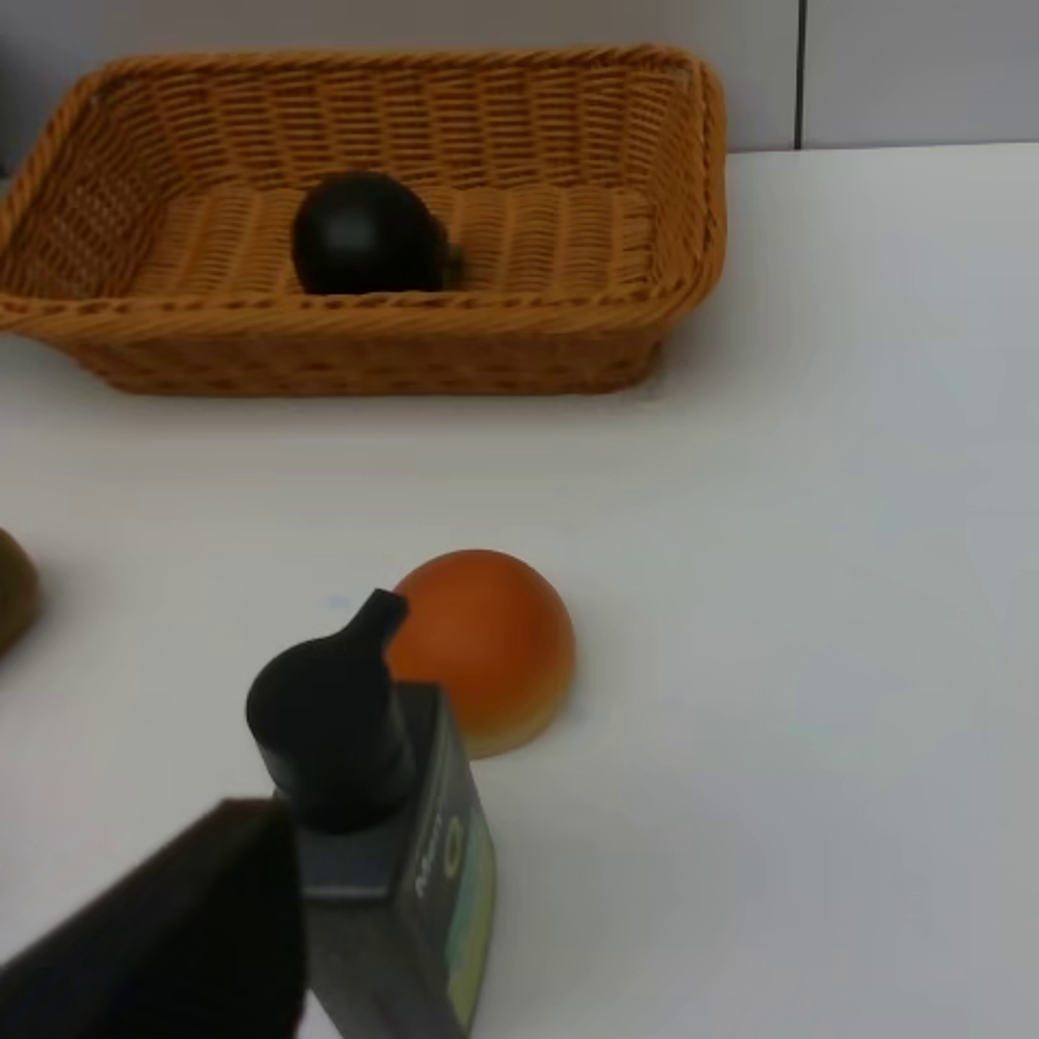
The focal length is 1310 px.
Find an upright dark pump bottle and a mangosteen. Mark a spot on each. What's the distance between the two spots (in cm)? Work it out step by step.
Upright dark pump bottle: pixel (382, 847), depth ≈ 29.4 cm
Mangosteen: pixel (366, 232), depth ≈ 53.3 cm
Gap in the image plane ≈ 19.9 cm
Depth gap = 53.3 − 29.4 = 23.9 cm
Straight-line distance = √(gap in the image plane² + depth gap²) = √(19.9² + 23.9²) = 31.1 cm
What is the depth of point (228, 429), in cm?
53.6
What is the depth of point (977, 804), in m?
0.421
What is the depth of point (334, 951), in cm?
30.3
